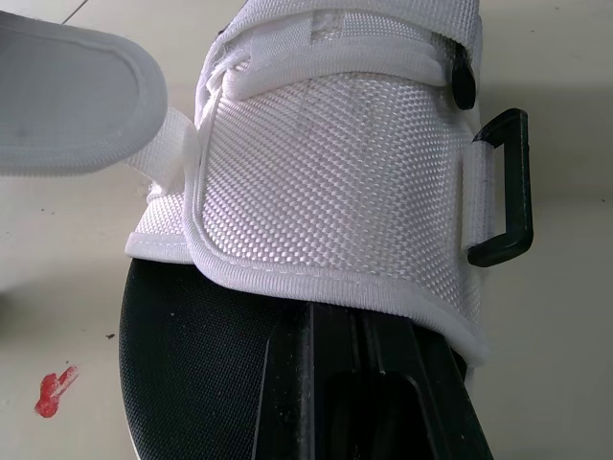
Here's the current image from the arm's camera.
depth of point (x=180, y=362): 97 mm.
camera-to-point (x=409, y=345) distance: 61 mm.
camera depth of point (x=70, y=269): 131 mm.
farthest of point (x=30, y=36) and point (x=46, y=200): Point (x=46, y=200).
